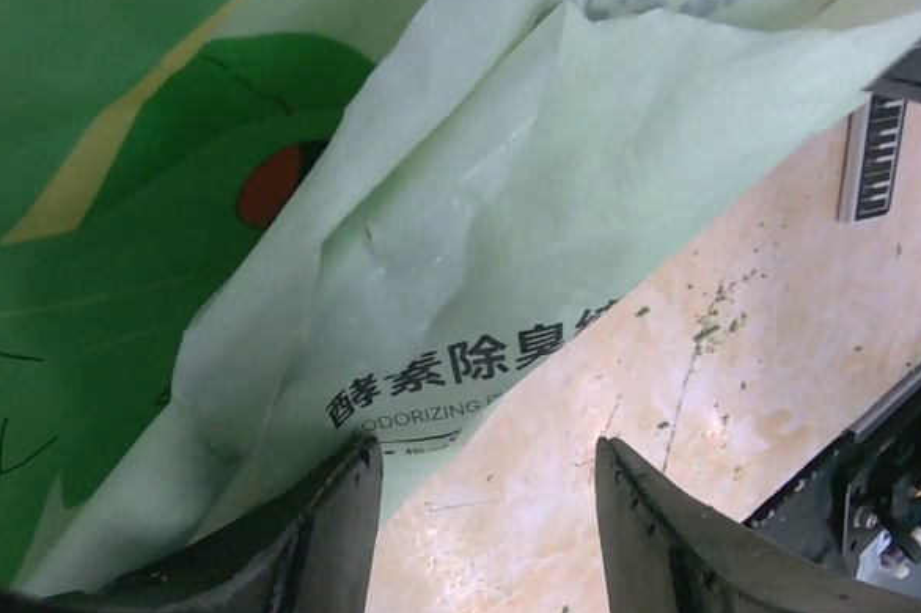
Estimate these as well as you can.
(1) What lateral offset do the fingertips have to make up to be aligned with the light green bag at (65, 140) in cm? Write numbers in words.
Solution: left by seven centimetres
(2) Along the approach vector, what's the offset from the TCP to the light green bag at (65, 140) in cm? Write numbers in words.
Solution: two centimetres
